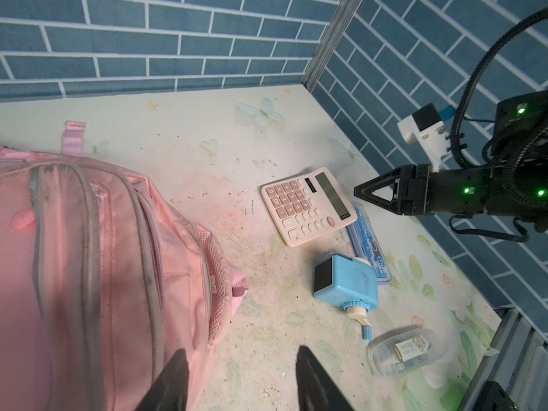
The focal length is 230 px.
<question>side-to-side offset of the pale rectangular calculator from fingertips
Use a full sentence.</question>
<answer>The sideways correction needed to align the end effector with the pale rectangular calculator is 5.2 inches right.</answer>
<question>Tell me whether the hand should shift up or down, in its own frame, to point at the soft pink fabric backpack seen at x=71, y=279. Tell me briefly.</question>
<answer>Shift down.</answer>
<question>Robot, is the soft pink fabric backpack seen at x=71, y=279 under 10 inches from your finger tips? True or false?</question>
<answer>true</answer>
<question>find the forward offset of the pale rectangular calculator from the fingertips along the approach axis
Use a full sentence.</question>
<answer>In the gripper's forward direction, the gap from the tips to the pale rectangular calculator measures 12.8 inches.</answer>
